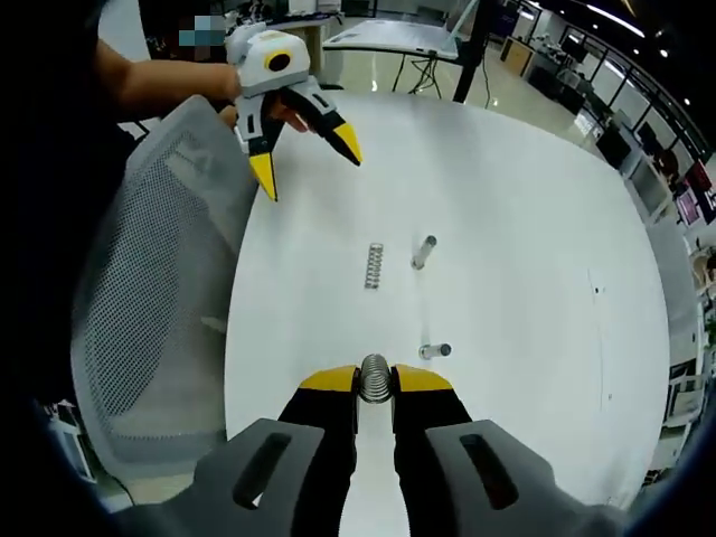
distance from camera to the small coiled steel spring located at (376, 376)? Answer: Roughly 4.2 in.
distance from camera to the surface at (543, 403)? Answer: Roughly 8.3 in.
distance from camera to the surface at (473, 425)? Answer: Roughly 2.1 in.
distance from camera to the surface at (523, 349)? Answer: Roughly 9.5 in.
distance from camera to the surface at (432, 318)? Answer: Roughly 10.0 in.
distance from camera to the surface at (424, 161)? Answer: Roughly 13.9 in.
